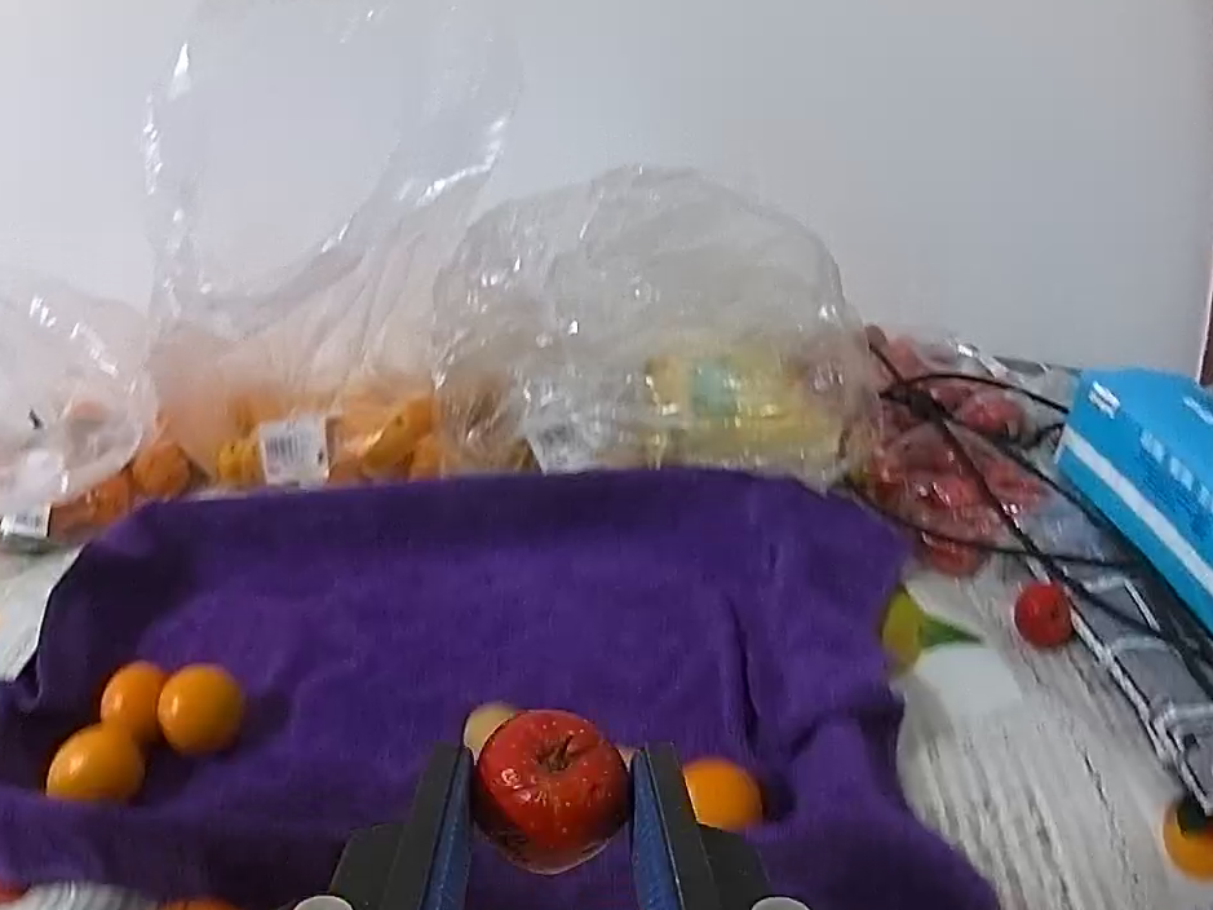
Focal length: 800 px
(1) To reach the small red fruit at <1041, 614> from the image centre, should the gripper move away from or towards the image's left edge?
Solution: away from
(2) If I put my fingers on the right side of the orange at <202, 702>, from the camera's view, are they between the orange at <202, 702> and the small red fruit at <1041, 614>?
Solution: yes
